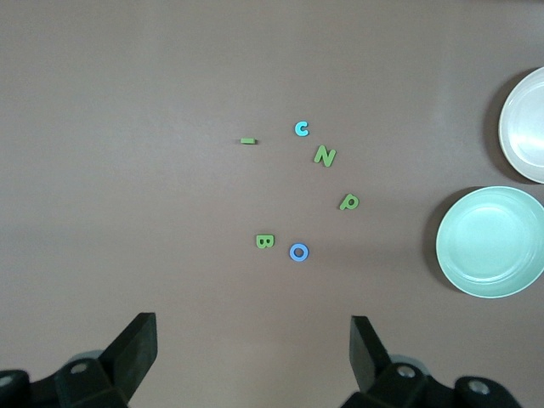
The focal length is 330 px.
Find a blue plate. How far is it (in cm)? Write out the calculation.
Position in the image: (490, 238)
Opposite edges: (490, 187), (490, 297)
Size in the image = 297 - 187 = 110 px
Real size ≈ 19.7 cm
Distance = focal length * real size / size in the image = 330 * 19.7 / 110 = 59.1 cm
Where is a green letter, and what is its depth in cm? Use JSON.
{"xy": [327, 157], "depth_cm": 57.9}
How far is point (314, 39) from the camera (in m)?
0.562
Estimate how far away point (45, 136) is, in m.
0.598
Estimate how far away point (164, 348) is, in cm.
63.6
